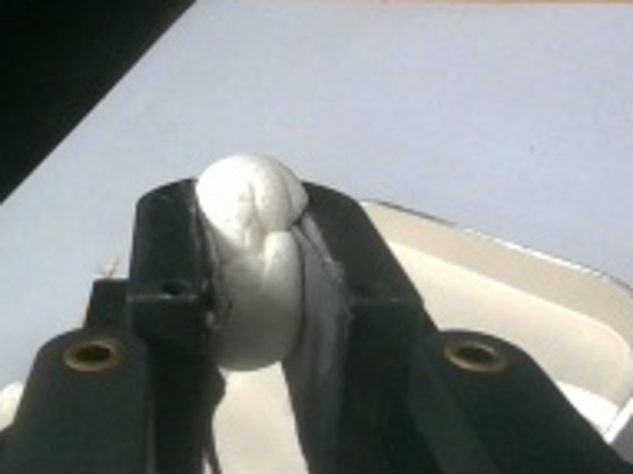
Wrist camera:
Is pixel (124,157) more remote from the camera than pixel (508,220)?
[A] Yes
[B] No
-> A
Is pixel (91,167) more remote from the camera than pixel (472,180)?
[A] No
[B] Yes
-> B
Is pixel (422,77) more remote from the camera than pixel (170,120)?
[A] No
[B] Yes
-> A
